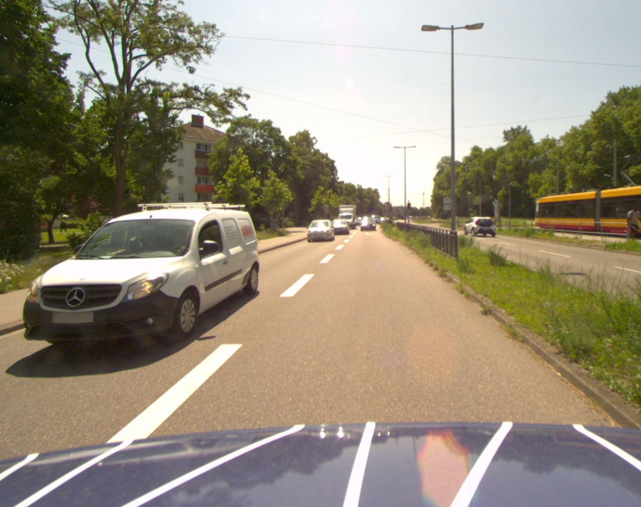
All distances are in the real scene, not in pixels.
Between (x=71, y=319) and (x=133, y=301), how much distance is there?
65 cm

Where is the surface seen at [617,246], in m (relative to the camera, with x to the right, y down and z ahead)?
(13.01, -0.25, 16.13)

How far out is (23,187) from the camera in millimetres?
14748

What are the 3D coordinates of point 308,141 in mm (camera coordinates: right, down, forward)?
(-1657, -20590, 73466)

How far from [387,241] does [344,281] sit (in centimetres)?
1500

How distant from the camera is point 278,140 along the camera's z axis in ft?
155

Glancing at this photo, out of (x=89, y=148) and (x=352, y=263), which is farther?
(x=89, y=148)

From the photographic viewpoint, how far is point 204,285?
6190 millimetres

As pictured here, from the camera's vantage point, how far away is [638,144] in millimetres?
60048

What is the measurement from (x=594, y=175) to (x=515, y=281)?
2985 inches

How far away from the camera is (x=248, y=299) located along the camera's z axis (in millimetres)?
8481

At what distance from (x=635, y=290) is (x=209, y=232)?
8.88m

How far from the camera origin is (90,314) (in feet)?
16.3

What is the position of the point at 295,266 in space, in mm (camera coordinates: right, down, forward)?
(-763, 414, 14459)

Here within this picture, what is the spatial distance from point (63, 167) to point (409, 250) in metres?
20.0

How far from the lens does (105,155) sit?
89.0 feet

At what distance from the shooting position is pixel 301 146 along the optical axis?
7005cm

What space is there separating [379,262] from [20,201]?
12598 mm

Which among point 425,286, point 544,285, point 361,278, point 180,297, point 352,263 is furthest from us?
point 352,263

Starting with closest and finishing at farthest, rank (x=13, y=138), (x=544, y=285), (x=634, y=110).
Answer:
(x=544, y=285) → (x=13, y=138) → (x=634, y=110)

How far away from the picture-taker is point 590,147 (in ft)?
226

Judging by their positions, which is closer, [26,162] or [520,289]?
[520,289]

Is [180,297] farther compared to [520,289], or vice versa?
[520,289]
